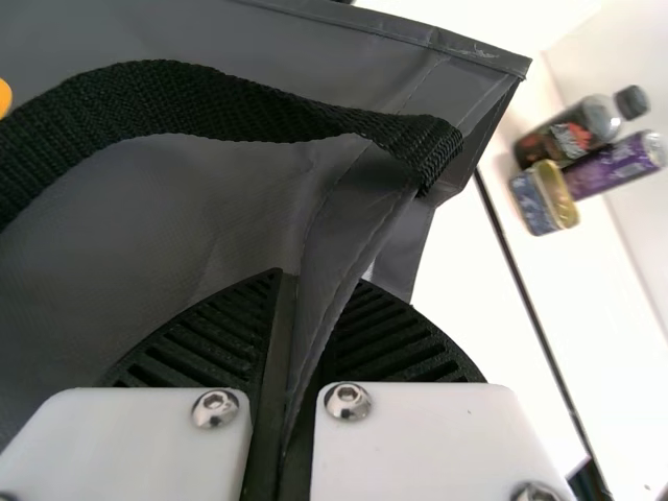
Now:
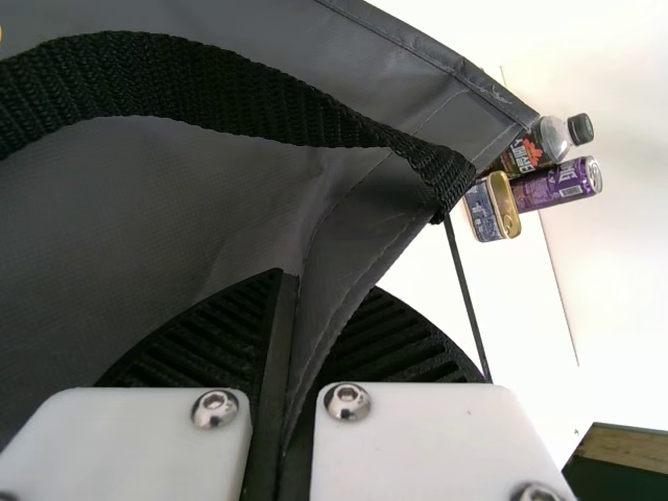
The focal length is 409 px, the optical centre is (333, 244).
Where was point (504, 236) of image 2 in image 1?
[560, 227]
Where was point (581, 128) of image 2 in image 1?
[631, 102]
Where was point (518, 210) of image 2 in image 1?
[573, 198]
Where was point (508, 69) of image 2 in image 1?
[550, 53]
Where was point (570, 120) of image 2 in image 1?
[617, 95]
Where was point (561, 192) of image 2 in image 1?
[617, 172]
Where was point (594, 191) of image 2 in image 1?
[658, 167]
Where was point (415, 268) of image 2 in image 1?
[462, 270]
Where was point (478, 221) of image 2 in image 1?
[529, 215]
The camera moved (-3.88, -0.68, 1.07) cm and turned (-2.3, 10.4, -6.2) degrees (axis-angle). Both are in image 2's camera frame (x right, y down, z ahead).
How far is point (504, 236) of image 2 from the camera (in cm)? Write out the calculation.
Same point in image 1: (560, 227)
Lens distortion: small
Without the rotation = (560, 227) rotated by (2.3, -10.4, 6.2) degrees = (473, 231)
Disparity in x = 473 - 504 = -31 px
Pixels from centre = 473 - 333 = 140 px
Depth = (focal length × move right - pixels from centre × move ahead) / disparity = (409 × (-3.88) - 140 × 1.07) / (-31) = (-1586.92 - 149.8) / (-31) = -1736.72 / (-31) = 56.0 cm
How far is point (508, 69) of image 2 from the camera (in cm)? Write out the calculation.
Same point in image 1: (550, 53)
Lens distortion: small
Without the rotation = (550, 53) rotated by (2.3, -10.4, 6.2) degrees = (484, 68)
Disparity in x = 484 - 508 = -24 px
Pixels from centre = 484 - 333 = 151 px
Depth = (focal length × move right - pixels from centre × move ahead) / disparity = (409 × (-3.88) - 151 × 1.07) / (-24) = (-1586.92 - 161.57) / (-24) = -1748.49 / (-24) = 72.9 cm
